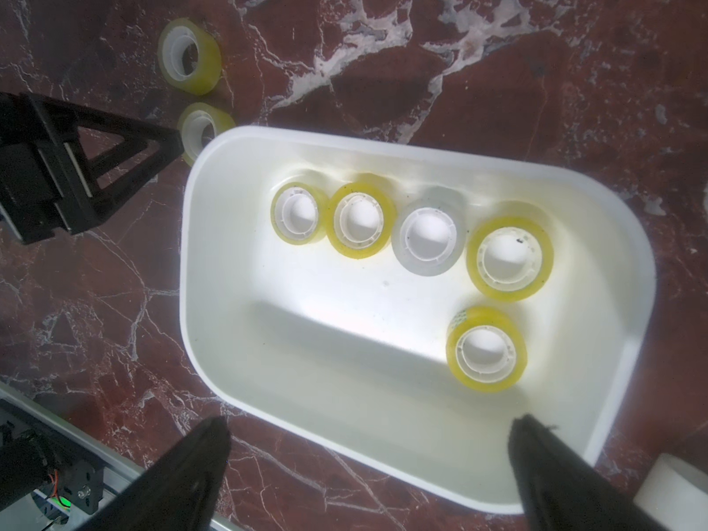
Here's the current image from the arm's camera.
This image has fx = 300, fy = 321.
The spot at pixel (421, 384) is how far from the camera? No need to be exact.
roughly 0.22 metres
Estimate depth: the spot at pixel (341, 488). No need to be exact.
roughly 0.27 metres
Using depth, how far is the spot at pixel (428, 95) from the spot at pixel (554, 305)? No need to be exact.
roughly 0.15 metres
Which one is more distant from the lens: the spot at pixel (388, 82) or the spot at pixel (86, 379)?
the spot at pixel (86, 379)
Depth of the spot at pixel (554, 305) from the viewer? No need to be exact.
roughly 0.18 metres
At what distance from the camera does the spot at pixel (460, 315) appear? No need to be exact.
roughly 0.20 metres
